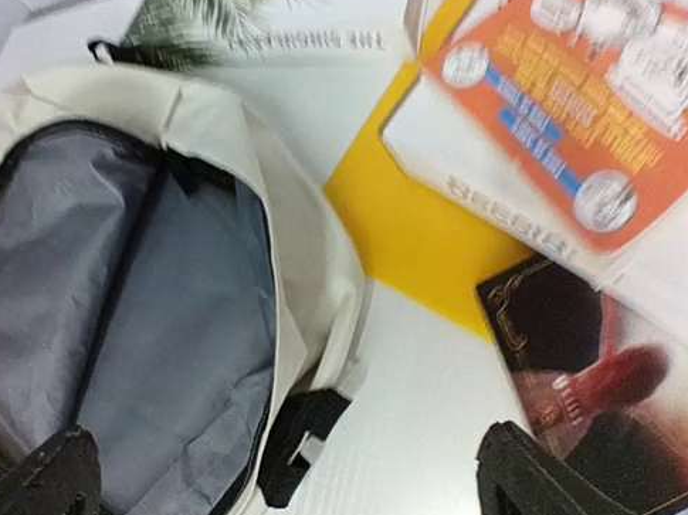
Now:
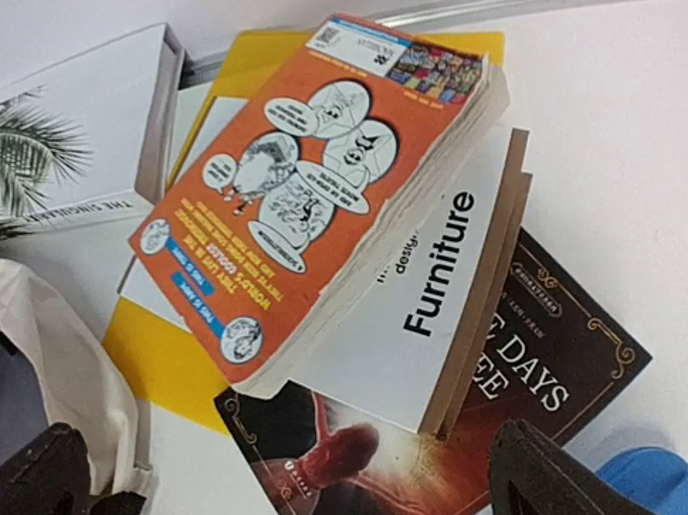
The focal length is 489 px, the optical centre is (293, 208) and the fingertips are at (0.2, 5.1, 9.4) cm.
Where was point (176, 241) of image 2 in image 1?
[500, 77]
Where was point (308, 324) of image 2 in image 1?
[686, 199]
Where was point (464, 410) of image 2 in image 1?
out of view
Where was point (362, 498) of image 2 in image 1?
[636, 435]
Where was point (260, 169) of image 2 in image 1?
[611, 20]
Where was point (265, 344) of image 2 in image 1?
[640, 212]
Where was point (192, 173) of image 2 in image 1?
[510, 10]
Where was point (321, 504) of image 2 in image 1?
[588, 436]
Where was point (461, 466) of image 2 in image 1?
out of view
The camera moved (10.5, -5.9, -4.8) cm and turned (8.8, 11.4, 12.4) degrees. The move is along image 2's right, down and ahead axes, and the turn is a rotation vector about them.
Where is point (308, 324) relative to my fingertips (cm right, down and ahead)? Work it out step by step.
Same point in image 1: (686, 199)
Lens distortion: too large to triangulate
Depth ≈ 21.5 cm
Right of the camera = (x − centre x) × depth ÷ focal length = (308 − 293) × 21.5 ÷ 489 = 0.7 cm
Down from the camera = (y − centre y) × depth ÷ focal length = (324 − 208) × 21.5 ÷ 489 = 5.1 cm
Offset = (right, down, depth) − fingertips = (0.7, 5.1, 21.5) − (0.2, 5.1, 9.4) = (0.5, 0.0, 12.1) cm
Is that point where the fingertips would close? no
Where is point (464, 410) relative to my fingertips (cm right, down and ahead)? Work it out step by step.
Same point in image 1: out of view, so can't triangulate
Depth ≈ 22.7 cm
Right of the camera ≈ 8.8 cm
Down from the camera ≈ 10.4 cm
Offset = (right, down, depth) − fingertips = (8.8, 10.4, 22.7) − (0.2, 5.1, 9.4) = (8.6, 5.3, 13.3) cm
Is that point where the fingertips would close? no
